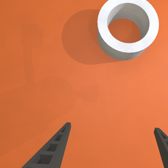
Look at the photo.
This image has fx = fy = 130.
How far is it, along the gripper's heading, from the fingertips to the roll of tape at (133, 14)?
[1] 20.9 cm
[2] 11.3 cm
1

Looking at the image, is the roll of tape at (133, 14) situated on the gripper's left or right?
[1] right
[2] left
1

